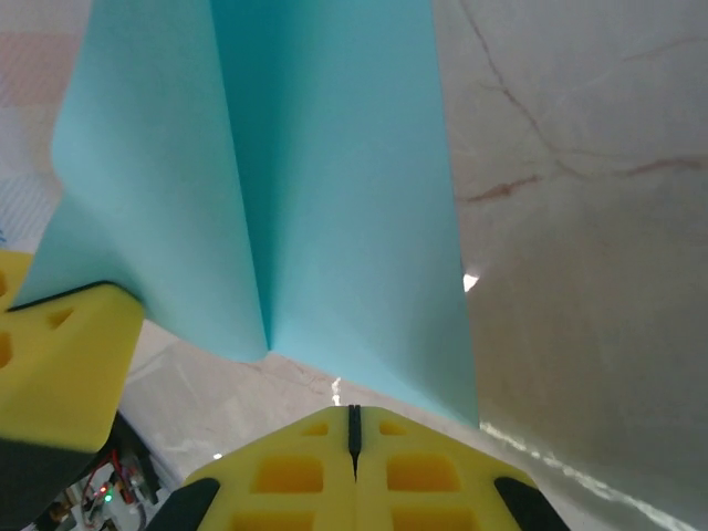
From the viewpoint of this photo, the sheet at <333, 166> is 3.7 inches away.
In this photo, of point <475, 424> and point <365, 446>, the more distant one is point <475, 424>.
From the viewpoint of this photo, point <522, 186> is 2.7 inches away.
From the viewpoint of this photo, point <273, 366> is 5.9 inches away.
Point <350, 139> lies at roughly 3.5 inches from the camera.
